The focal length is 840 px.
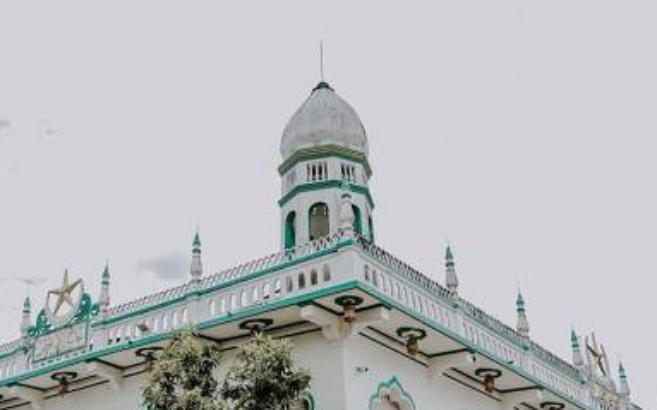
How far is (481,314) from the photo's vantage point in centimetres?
1687

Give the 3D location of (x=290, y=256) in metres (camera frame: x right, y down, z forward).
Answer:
(-0.64, 0.88, 14.03)

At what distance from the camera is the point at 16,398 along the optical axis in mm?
17288

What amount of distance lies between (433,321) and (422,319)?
0.37 metres

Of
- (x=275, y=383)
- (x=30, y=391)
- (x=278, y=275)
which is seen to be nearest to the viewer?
(x=275, y=383)

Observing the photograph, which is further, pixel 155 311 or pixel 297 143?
pixel 297 143

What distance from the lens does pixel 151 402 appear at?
11533 mm

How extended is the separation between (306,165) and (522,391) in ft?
21.8

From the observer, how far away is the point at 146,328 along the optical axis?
15084 millimetres

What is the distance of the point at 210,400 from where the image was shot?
35.9 ft

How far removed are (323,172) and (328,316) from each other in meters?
6.25

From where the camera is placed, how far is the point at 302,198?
18841mm

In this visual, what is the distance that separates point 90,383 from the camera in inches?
636

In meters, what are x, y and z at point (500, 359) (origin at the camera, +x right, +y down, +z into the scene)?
(3.16, 2.92, 16.11)

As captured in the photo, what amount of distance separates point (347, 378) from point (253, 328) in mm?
1903

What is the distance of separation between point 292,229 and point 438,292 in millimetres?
4341

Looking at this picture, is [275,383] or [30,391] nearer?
[275,383]

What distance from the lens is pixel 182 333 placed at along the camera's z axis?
12503mm

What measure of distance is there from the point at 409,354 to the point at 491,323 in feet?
9.70

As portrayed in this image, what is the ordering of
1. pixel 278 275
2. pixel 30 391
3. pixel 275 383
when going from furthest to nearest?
pixel 30 391 > pixel 278 275 > pixel 275 383

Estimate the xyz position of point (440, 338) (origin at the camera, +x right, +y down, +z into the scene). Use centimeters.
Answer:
(190, 234, 1480)

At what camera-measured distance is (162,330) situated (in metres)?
14.9

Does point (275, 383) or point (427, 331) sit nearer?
point (275, 383)
